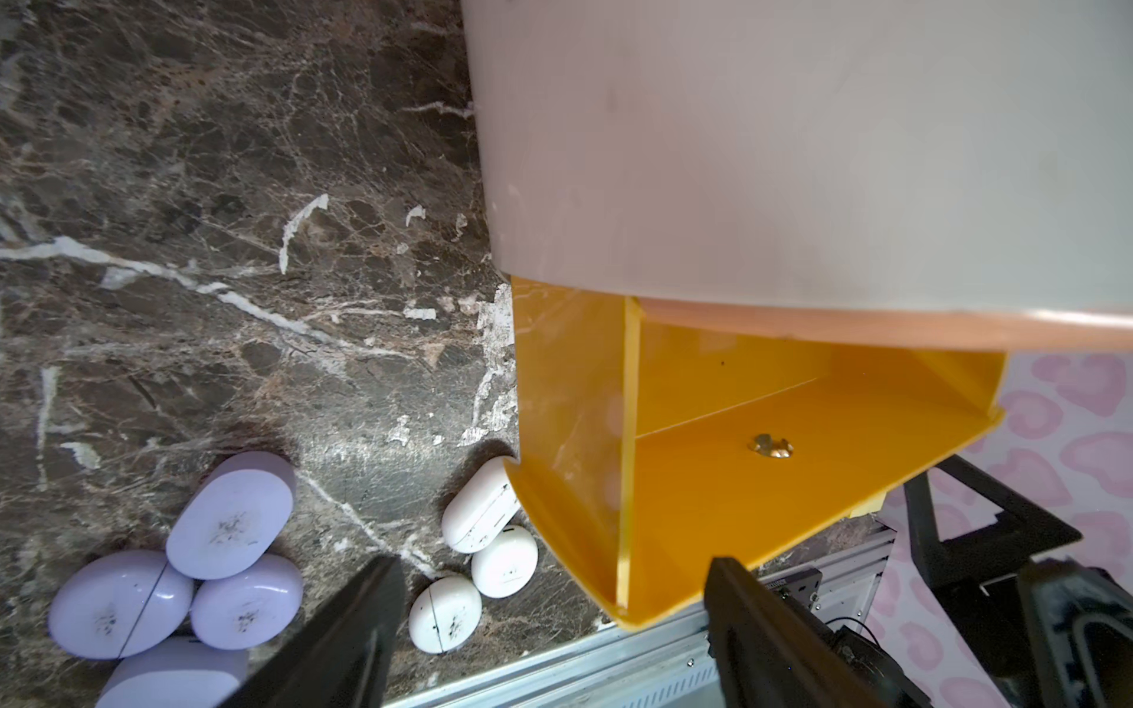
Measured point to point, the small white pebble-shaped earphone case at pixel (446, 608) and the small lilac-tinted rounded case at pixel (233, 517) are 142 mm apart.
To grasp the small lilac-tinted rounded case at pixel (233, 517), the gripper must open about 41 mm.
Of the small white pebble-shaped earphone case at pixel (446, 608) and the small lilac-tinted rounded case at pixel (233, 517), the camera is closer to the small lilac-tinted rounded case.
